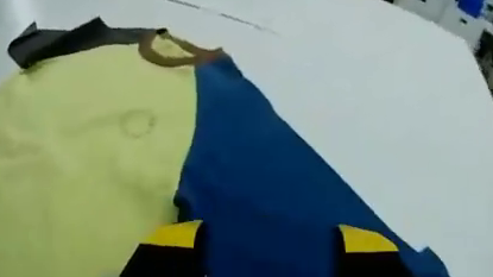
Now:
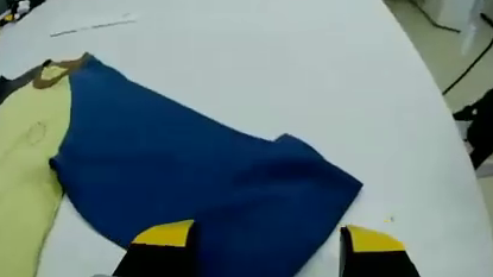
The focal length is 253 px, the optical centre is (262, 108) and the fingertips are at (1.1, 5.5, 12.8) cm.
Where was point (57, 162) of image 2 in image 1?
[186, 199]
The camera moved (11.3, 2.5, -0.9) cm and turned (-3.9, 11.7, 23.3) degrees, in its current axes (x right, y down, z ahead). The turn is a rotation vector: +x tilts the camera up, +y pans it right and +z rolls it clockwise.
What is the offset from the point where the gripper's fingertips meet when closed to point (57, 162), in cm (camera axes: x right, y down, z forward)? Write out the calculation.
Match in image 1: (186, 199)
Lens distortion: too large to triangulate
Depth ≈ 16.2 cm
Right of the camera ≈ -17.8 cm
Down from the camera ≈ 4.7 cm
From the fingertips = (right, down, depth) - fingertips = (-17.8, 4.7, 16.2) - (1.1, 5.5, 12.8) = (-18.9, -0.8, 3.4) cm
Between the fingers? no
